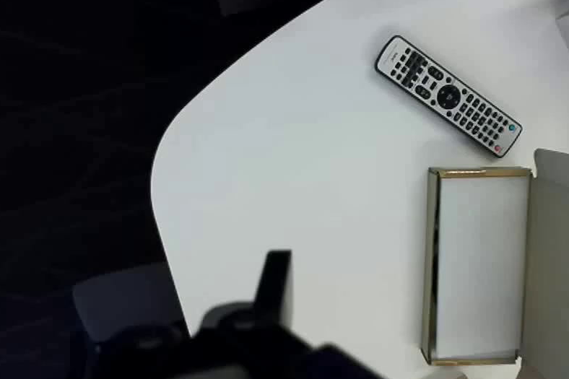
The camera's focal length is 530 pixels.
Input: To put the box at pixel (507, 216) at the image centre by turning the camera, should the camera turn left or right?
Output: right
Input: Does the left side of the frame lie nearer to the remote control than the right side does?
Output: no
